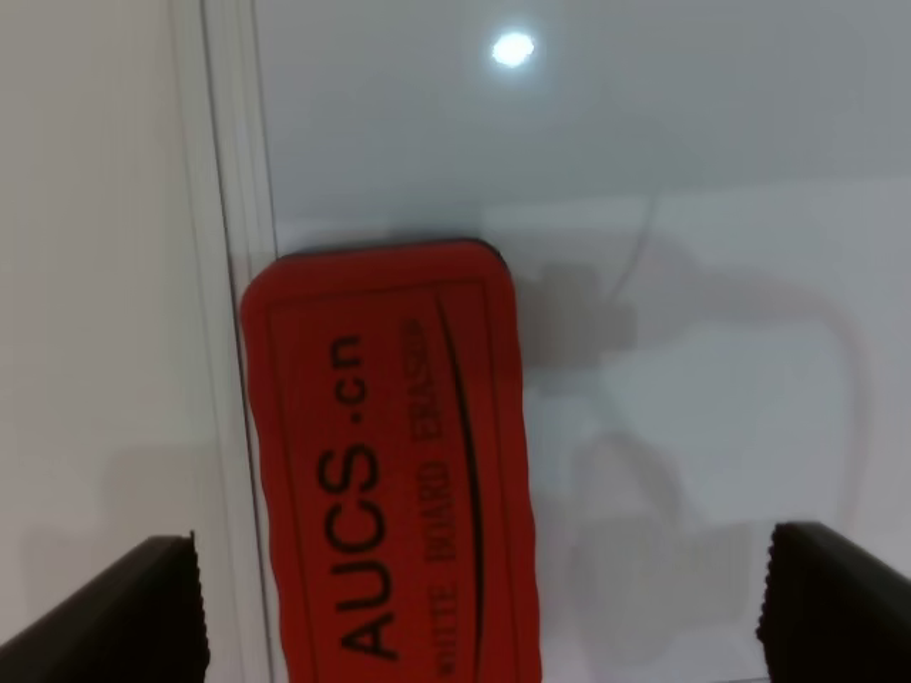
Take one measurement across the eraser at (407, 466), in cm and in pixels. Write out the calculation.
Physical size ≈ 5.4 cm
Opposite edges: (262, 478), (526, 457)
Apparent size = sqrt((526 - 262)^2 + (478 - 457)^2) = 265 px
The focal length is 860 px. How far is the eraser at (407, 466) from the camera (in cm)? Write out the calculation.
Distance = focal length * physical size / apparent size = 860 * 5.4 / 265 = 17.5 cm
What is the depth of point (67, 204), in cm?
18.0
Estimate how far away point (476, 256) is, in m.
0.172
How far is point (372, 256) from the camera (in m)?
0.172
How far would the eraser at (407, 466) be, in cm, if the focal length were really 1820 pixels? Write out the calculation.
Distance = focal length * physical size / apparent size = 1820 * 5.4 / 265 = 37.1 cm
